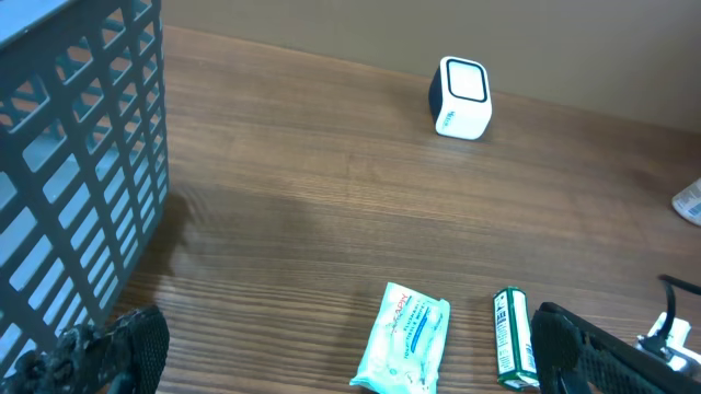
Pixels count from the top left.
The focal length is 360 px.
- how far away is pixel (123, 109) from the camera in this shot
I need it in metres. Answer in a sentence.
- In this image, the depth of pixel (123, 109) is roughly 0.255 m.
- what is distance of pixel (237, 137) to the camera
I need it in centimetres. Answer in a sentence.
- The camera is separated from pixel (237, 137) by 49.8 cm.
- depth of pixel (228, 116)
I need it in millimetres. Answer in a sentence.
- The range from the camera to pixel (228, 116) is 524 mm.
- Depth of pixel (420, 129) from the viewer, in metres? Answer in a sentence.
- The distance from the camera to pixel (420, 129) is 0.607 m.
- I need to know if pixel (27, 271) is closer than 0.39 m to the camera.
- Yes.
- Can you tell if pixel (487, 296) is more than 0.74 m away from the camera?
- No.
